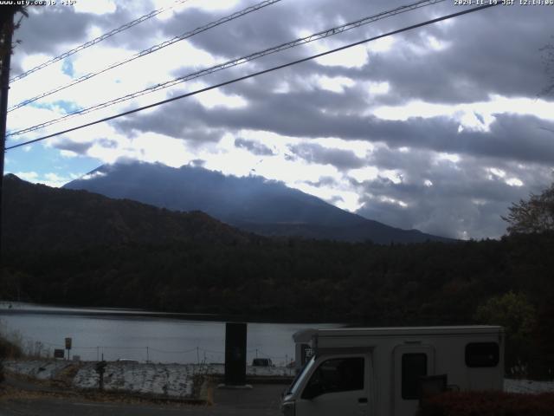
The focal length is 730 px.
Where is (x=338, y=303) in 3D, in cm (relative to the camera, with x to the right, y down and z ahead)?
(573, 898, 6875)

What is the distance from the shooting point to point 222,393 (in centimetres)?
2355

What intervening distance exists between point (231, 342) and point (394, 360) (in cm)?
1392

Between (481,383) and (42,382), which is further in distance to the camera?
(42,382)

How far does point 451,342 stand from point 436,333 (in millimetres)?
318

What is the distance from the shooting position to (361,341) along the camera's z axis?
11617 millimetres

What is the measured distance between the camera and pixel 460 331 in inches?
472

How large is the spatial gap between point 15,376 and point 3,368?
303cm

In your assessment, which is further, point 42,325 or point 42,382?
point 42,325

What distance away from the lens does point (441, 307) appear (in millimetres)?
47312

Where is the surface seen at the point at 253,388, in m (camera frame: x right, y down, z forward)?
(-0.81, 6.16, 25.00)

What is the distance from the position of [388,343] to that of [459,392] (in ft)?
6.54

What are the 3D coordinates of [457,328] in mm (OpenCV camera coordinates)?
(2956, 1964, 12000)

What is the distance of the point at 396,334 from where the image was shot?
38.6 feet

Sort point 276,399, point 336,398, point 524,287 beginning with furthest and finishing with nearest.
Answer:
point 524,287 > point 276,399 > point 336,398

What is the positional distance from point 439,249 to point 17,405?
49780 millimetres

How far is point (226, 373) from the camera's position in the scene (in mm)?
24922

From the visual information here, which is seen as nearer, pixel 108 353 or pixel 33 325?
pixel 108 353

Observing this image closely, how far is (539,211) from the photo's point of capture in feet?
129

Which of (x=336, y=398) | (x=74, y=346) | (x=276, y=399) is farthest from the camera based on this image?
(x=74, y=346)

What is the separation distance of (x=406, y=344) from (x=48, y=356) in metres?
28.4

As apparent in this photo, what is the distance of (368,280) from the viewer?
220 ft

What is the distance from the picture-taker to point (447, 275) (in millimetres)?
53312
